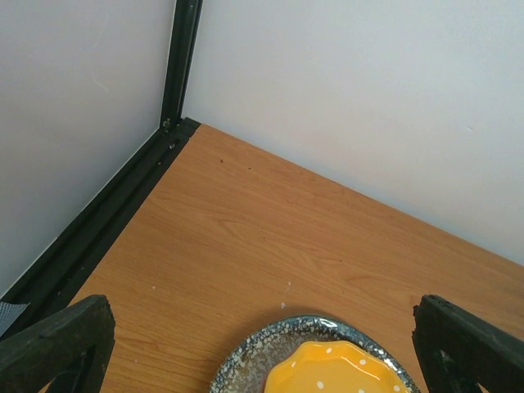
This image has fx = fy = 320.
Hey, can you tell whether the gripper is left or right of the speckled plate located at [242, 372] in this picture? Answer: Right.
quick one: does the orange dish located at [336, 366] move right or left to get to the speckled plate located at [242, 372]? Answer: Left.
